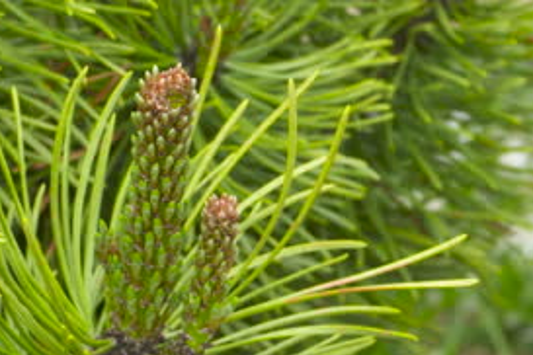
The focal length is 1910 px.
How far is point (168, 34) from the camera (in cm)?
39.1
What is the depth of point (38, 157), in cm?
37.8
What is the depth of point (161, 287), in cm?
31.6
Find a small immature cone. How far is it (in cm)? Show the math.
Pixel: (153, 207)
Edge pixels: (135, 338), (174, 67)
Size in the image = √((174 - 135)² + (338 - 67)²) = 274 px
Real size ≈ 4.4 cm
Depth = focal length × real size / size in the image = 1910 × 4.4 / 274 = 30.7 cm
